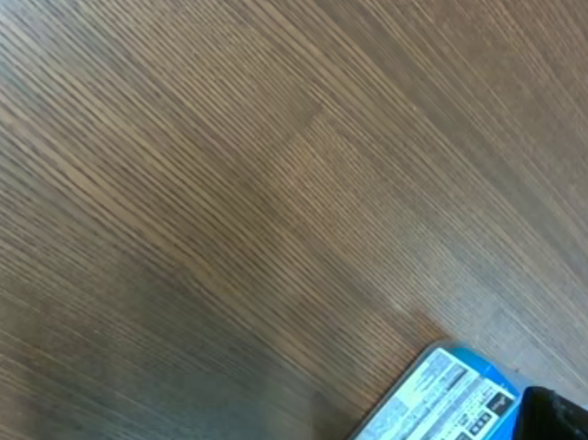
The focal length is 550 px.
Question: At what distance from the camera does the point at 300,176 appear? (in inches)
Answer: around 9.8 in

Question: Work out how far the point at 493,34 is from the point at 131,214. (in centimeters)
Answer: around 19.6 cm

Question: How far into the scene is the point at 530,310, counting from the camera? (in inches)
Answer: around 12.9 in

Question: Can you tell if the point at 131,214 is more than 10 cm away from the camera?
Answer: yes

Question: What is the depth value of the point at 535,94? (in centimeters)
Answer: around 29.4 cm

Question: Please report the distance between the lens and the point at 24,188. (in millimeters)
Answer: around 204 mm

